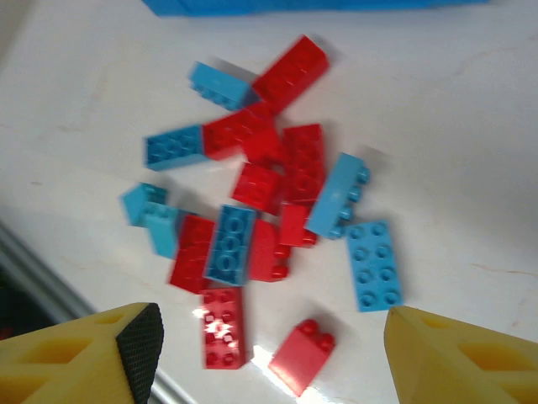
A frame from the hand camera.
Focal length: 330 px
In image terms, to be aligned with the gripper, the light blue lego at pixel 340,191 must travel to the left.
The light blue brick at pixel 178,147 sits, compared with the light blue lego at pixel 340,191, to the left in the photo.
